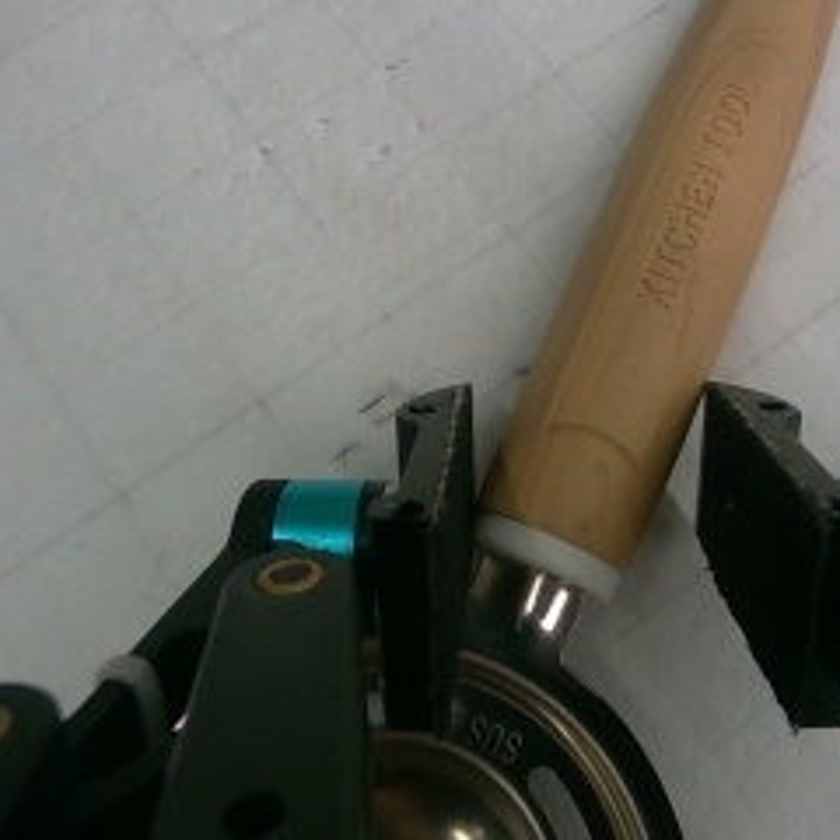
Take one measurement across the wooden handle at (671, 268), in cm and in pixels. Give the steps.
Actual size ≈ 2.2 cm
Opposite edges: (589, 235), (738, 296)
Apparent size = √((738 − 589)² + (296 − 235)²) = 161 px
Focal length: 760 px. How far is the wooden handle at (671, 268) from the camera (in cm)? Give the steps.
Distance = focal length × actual size / apparent size = 760 × 2.2 / 161 = 10.4 cm
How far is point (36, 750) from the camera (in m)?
0.05
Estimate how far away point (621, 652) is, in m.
0.11
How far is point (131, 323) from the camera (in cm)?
11.6
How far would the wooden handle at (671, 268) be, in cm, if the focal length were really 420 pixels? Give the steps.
Distance = focal length × actual size / apparent size = 420 × 2.2 / 161 = 5.7 cm
